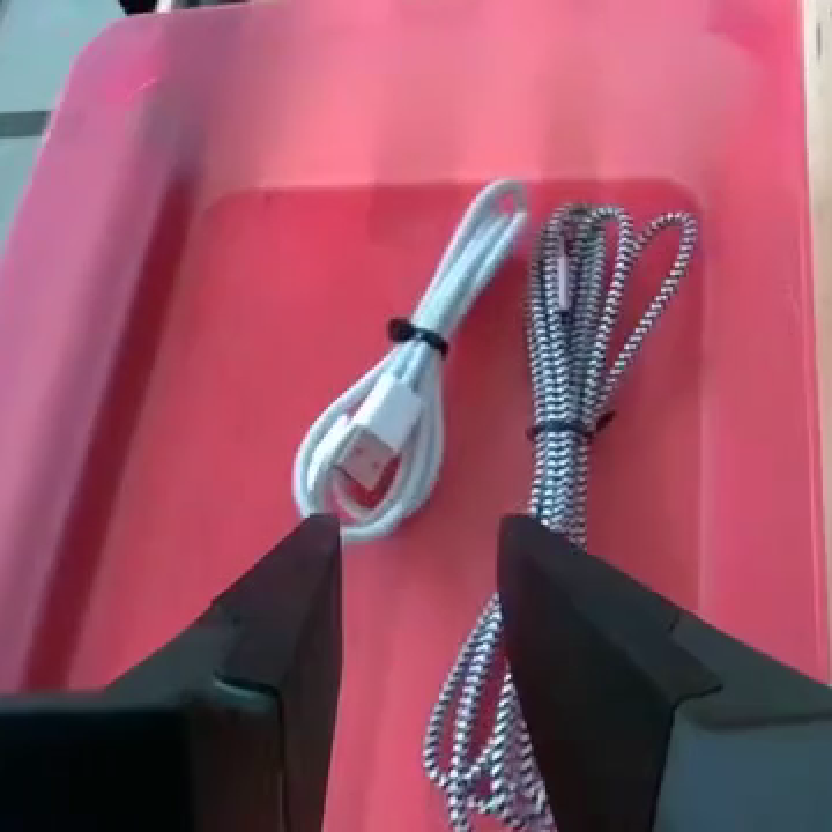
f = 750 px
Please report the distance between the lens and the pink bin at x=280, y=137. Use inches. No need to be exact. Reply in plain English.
The z-distance from the camera to the pink bin is 9 in.

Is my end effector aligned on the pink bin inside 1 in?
nope

